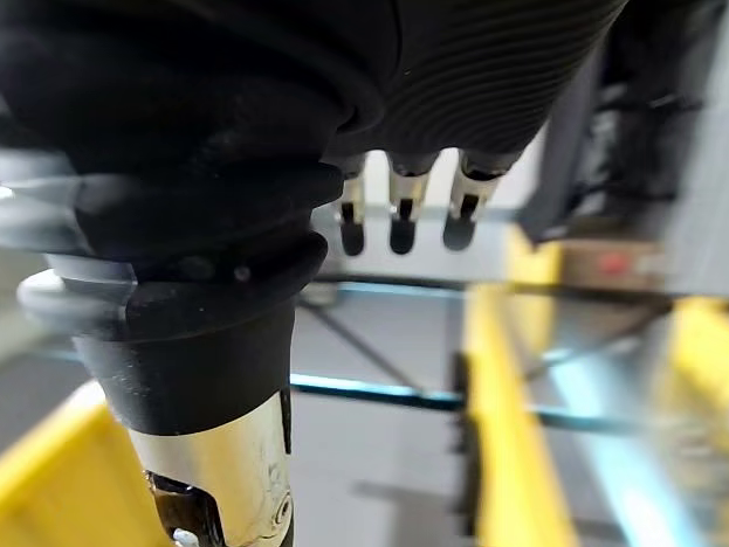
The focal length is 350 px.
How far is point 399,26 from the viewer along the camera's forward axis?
0.055 metres

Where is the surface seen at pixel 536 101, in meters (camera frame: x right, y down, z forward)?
(0.038, -0.038, 0.080)

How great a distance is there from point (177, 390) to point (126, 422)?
16 millimetres

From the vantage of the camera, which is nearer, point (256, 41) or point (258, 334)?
point (256, 41)

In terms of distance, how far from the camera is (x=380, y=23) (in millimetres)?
51

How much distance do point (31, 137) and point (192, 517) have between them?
0.082 m

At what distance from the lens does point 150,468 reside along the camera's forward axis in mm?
75

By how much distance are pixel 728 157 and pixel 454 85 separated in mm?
1285

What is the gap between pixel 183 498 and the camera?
0.077 m

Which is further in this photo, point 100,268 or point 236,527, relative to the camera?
point 236,527

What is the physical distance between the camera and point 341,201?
0.140 meters

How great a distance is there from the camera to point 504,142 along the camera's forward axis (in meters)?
0.096

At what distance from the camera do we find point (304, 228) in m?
0.075

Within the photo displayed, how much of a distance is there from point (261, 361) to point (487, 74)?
7.1 cm

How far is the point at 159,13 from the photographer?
1.58 inches

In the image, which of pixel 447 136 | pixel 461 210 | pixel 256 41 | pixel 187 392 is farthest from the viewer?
pixel 461 210

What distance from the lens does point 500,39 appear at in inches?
2.39

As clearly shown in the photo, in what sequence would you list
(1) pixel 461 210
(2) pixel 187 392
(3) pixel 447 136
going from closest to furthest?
1. (2) pixel 187 392
2. (3) pixel 447 136
3. (1) pixel 461 210

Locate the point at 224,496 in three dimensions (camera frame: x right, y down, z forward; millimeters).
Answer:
(-31, 50, 77)

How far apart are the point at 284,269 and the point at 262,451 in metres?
0.043

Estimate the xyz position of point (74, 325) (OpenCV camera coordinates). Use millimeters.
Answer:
(-49, 9, 59)

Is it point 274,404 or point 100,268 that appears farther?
point 274,404

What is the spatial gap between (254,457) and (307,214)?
0.055m
